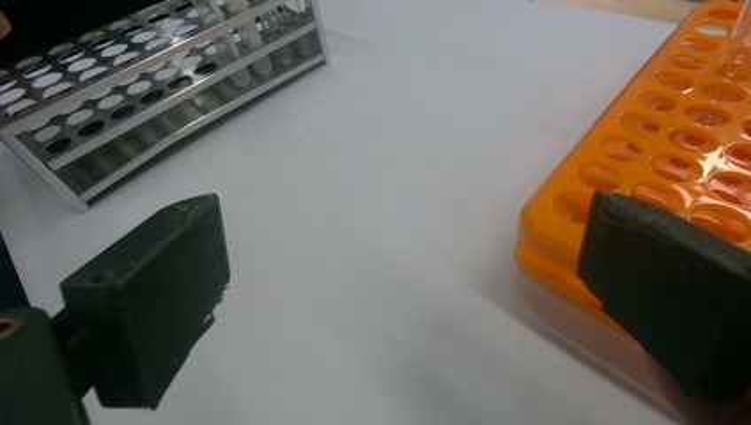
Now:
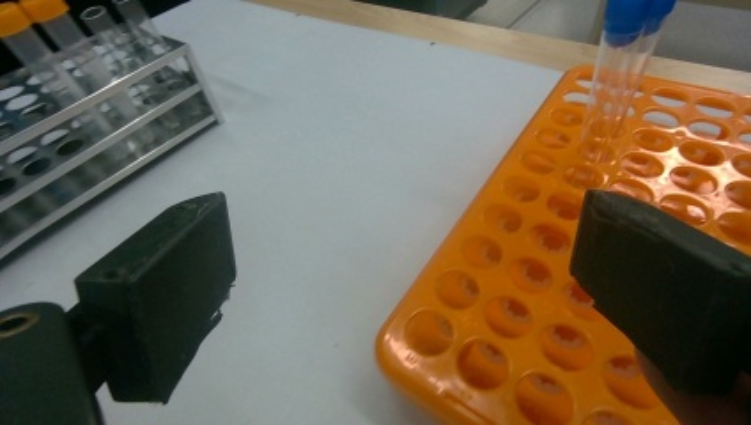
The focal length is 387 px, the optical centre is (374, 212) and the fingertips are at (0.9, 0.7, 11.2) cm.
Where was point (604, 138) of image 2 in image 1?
[744, 62]
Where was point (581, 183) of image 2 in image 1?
[722, 97]
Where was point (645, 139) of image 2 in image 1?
out of view
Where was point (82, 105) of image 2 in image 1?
[221, 29]
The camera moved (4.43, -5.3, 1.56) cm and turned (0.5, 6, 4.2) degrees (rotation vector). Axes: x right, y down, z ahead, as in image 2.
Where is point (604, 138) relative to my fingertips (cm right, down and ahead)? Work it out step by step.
Match in image 1: (744, 62)
Lens distortion: small
With the camera's turn undone = (744, 62) rotated by (-0.5, -6, -4.2) degrees = (662, 55)
Parallax in y = 55 − 138 = -83 px
Pixels from centre = 55 − 212 = -157 px
Depth = (focal length × move down − pixels from centre × move ahead) ÷ parallax = (387 × (-5.3) − (-157) × 1.56) ÷ (-83) = (-2051.1 − (-244.92)) ÷ (-83) = -1806.18 ÷ (-83) = 21.8 cm
Right of the camera = (x − centre x) × depth ÷ focal length = (604 − 374) × 21.8 ÷ 387 = 13.0 cm
Down from the camera = (y − centre y) × depth ÷ focal length = (138 − 212) × 21.8 ÷ 387 = -4.2 cm
Offset = (right, down, depth) − fingertips = (13.0, -4.2, 21.8) − (0.9, 0.7, 11.2) = (12.1, -4.9, 10.6) cm
Would closing now pinch that exact spot? no
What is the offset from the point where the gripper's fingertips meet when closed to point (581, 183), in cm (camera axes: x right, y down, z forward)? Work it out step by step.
Match in image 1: (722, 97)
Lens distortion: small
With the camera's turn undone = (722, 97) rotated by (-0.5, -6, -4.2) degrees = (646, 88)
Parallax in y = 88 − 183 = -95 px
Pixels from centre = 88 − 212 = -124 px
Depth = (focal length × move down − pixels from centre × move ahead) ÷ parallax = (387 × (-5.3) − (-124) × 1.56) ÷ (-95) = (-2051.1 − (-193.44)) ÷ (-95) = -1857.66 ÷ (-95) = 19.6 cm
Right of the camera = (x − centre x) × depth ÷ focal length = (581 − 374) × 19.6 ÷ 387 = 10.5 cm
Down from the camera = (y − centre y) × depth ÷ focal length = (183 − 212) × 19.6 ÷ 387 = -1.5 cm
Offset = (right, down, depth) − fingertips = (10.5, -1.5, 19.6) − (0.9, 0.7, 11.2) = (9.6, -2.2, 8.4) cm
Would closing now pinch that exact spot? no
